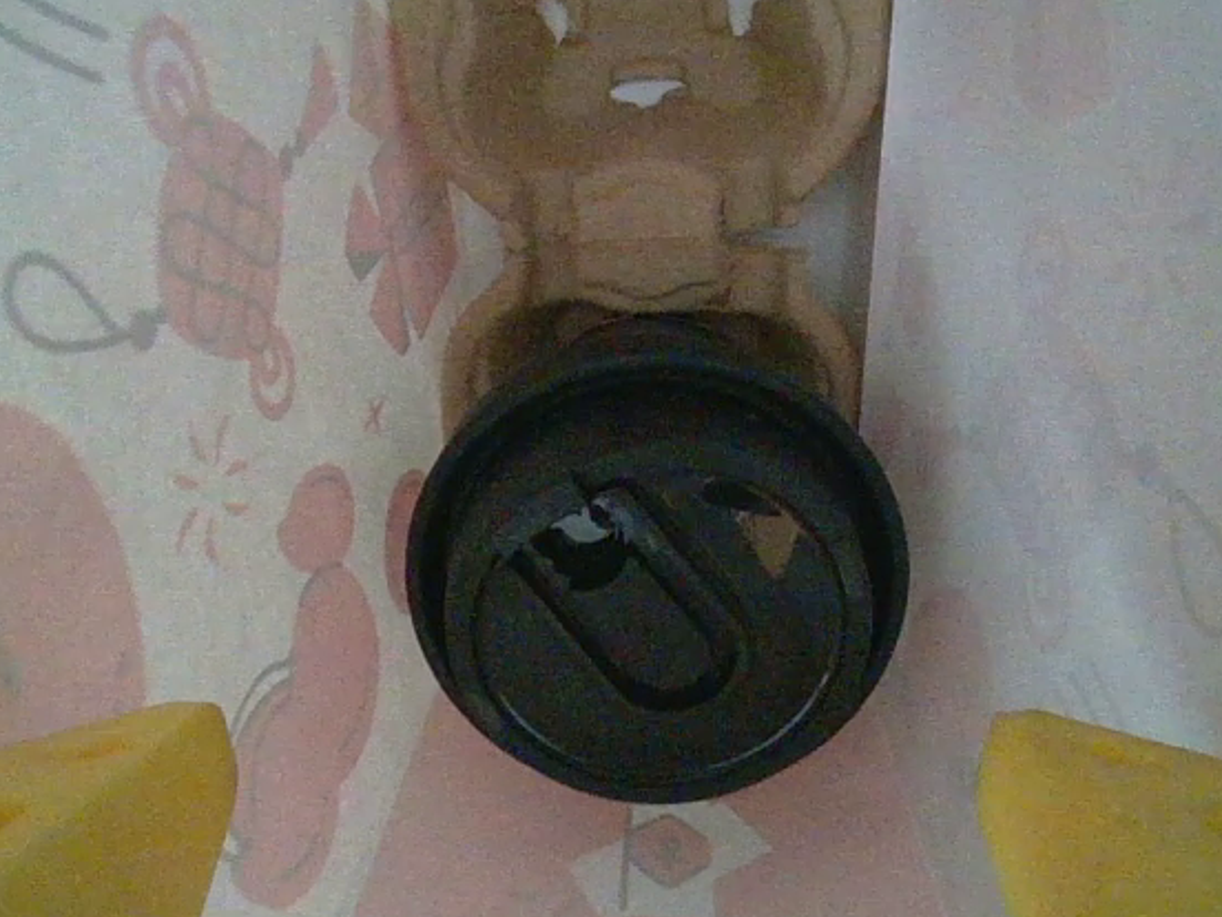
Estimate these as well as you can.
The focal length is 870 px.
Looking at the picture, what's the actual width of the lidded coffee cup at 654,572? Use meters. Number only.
0.081

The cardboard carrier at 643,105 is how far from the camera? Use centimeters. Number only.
23.4

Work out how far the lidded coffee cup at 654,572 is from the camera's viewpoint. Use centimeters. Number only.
13.8

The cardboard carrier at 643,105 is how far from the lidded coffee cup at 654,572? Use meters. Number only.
0.147

